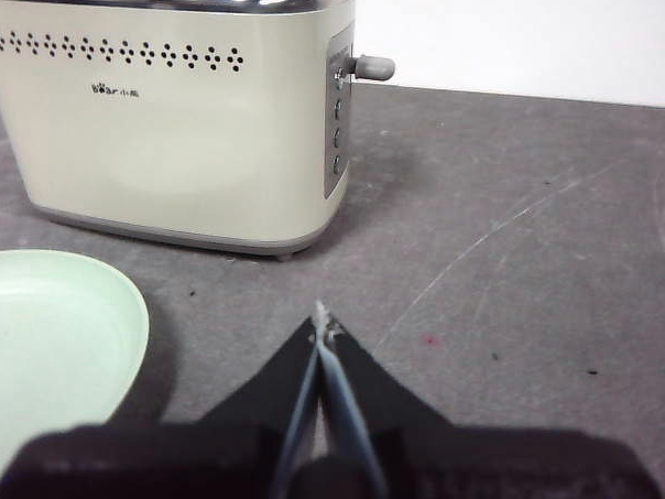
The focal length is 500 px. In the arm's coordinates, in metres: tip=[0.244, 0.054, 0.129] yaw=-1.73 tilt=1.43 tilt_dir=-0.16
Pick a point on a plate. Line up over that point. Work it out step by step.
Plate: at (56, 322)
Where the gripper would land: below the picture
Gap right in the picture ≈ -0.153 m
Gap up in the picture ≈ 0.128 m
Picture right, in the arm's axes = (cos(yaw), sin(yaw)) = (cos(-1.73), sin(-1.73)) = (-0.159, -0.987)
Picture up, in the arm's axes = (-sin(yaw), cos(yaw)) = (0.987, -0.159)
Move = gap right * picture right + gap up * picture up = -0.153 * (-0.159, -0.987) + 0.128 * (0.987, -0.159) = (0.151, 0.131) m
Goal = tip + move = (0.244, 0.054) + (0.151, 0.131) = (0.395, 0.185) m
Length of the move = sqrt(0.151^2 + 0.131^2) = 0.200 m
Lined up before moving (within 0.02 m)? 0.200 >= 0.02, so no
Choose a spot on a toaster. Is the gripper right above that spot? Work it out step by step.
Toaster: at (176, 112)
Where the gripper would land: below the picture
Gap right in the picture ≈ -0.089 m
Gap up in the picture ≈ 0.197 m
Picture right, in the arm's axes = (cos(yaw), sin(yaw)) = (cos(-1.73), sin(-1.73)) = (-0.159, -0.987)
Picture up, in the arm's axes = (-sin(yaw), cos(yaw)) = (0.987, -0.159)
Move = gap right * picture right + gap up * picture up = -0.089 * (-0.159, -0.987) + 0.197 * (0.987, -0.159) = (0.209, 0.057) m
Goal = tip + move = (0.244, 0.054) + (0.209, 0.057) = (0.453, 0.111) m
Length of the move = sqrt(0.209^2 + 0.057^2) = 0.217 m
Lined up (within 0.02 m)? 0.217 >= 0.02, so no
